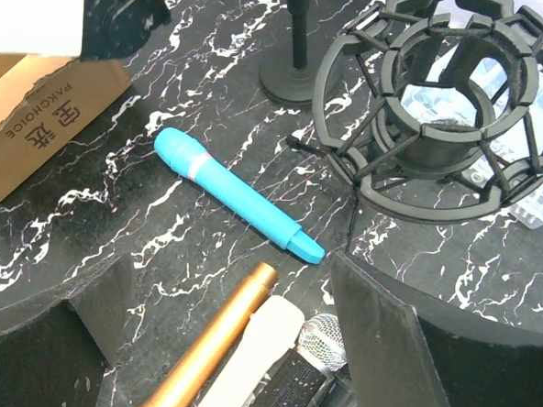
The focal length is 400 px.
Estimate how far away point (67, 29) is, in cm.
28.0
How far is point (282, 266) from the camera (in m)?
0.433
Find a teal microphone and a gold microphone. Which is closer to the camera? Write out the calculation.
Teal microphone: pixel (182, 153), depth ≈ 45.7 cm
Gold microphone: pixel (182, 390), depth ≈ 36.9 cm
Compare the depths: 36.9 < 45.7
Answer: gold microphone
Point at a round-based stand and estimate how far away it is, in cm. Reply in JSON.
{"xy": [285, 81], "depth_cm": 50.6}
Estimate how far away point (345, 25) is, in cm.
54.9
